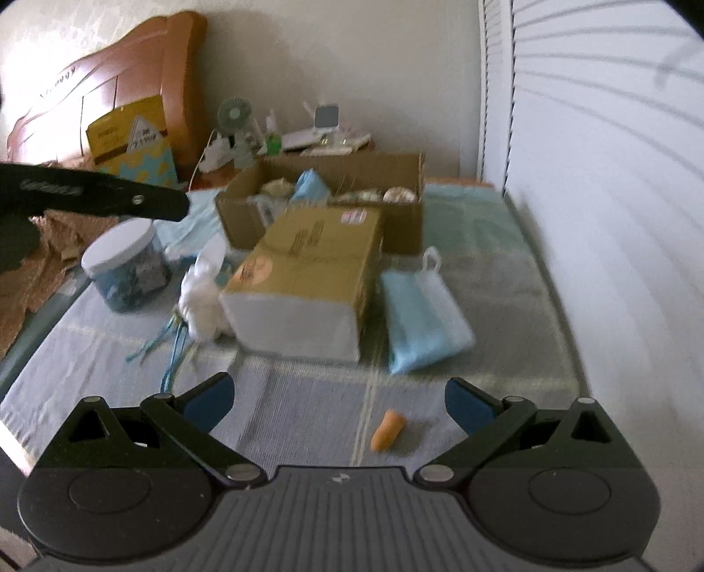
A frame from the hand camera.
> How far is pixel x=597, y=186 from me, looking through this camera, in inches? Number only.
7.4
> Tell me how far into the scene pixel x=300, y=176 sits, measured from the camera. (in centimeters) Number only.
42.5
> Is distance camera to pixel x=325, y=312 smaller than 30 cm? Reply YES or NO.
YES.
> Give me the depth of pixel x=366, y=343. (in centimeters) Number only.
24.5
